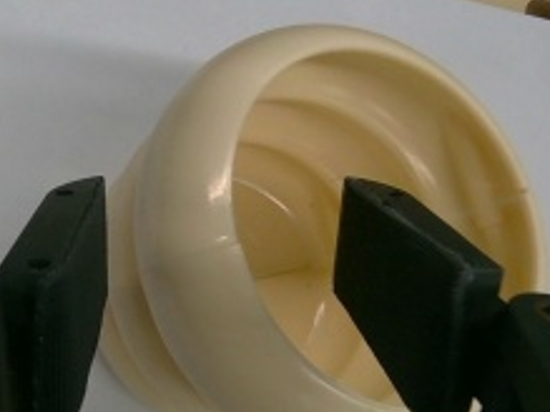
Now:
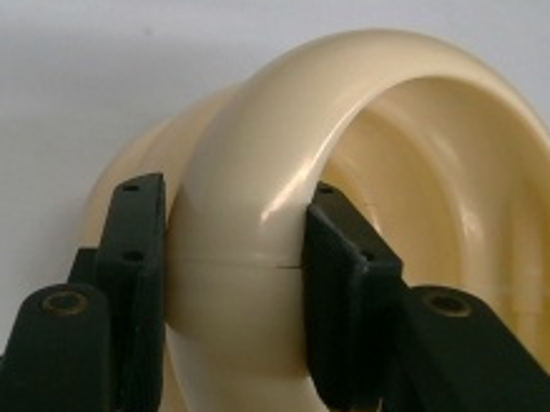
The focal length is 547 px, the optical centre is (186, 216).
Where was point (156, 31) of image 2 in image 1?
hidden
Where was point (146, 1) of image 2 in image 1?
hidden
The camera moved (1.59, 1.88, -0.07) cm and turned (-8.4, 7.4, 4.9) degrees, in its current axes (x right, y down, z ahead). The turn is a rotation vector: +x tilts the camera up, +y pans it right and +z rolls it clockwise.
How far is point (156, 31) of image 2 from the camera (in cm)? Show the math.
Match in image 1: hidden, so can't triangulate
Estimated depth: about 22.3 cm
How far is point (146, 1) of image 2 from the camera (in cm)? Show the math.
Match in image 1: hidden, so can't triangulate
Estimated depth: about 22.3 cm
